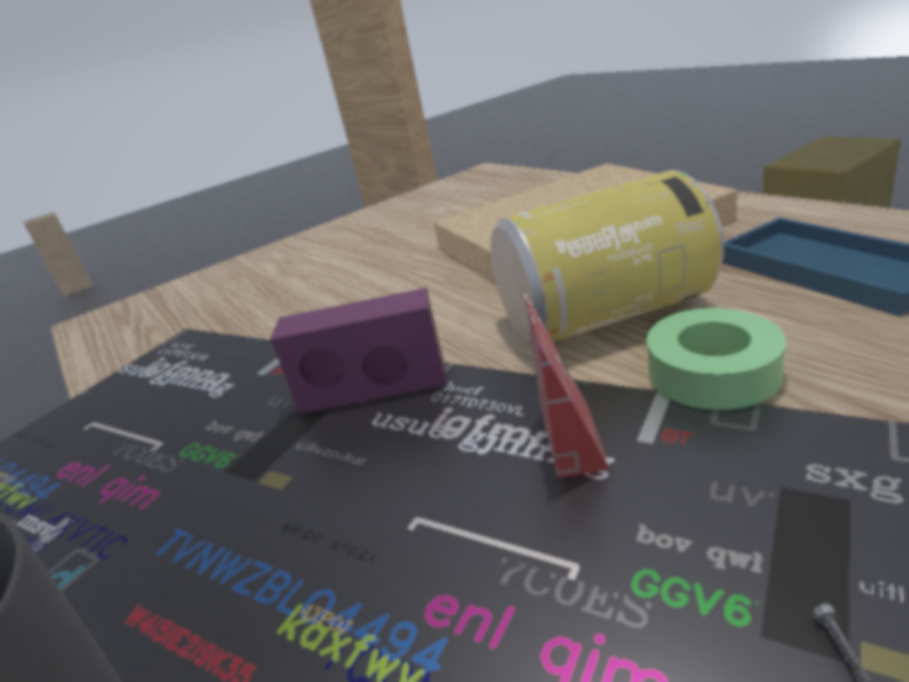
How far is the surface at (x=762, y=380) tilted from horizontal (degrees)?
90
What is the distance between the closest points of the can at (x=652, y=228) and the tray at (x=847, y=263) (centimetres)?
3.7
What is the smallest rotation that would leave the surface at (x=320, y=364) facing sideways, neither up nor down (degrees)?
0
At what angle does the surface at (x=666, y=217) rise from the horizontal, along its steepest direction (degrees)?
48
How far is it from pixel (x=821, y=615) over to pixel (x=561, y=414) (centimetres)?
10.1
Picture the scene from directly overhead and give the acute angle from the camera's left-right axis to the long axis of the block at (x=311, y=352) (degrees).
4
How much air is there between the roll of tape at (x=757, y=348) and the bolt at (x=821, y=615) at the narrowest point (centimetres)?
10.2
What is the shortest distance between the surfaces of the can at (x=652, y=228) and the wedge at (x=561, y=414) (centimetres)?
3.6
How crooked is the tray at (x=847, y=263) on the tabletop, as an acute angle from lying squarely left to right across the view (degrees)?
62
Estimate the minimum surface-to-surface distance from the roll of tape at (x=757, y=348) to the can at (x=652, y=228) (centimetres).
1.9
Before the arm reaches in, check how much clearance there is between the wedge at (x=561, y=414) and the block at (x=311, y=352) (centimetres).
5.9
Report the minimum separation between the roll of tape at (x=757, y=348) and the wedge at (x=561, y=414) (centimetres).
3.4
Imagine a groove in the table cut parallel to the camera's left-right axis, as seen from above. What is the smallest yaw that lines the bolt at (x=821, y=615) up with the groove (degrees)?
90
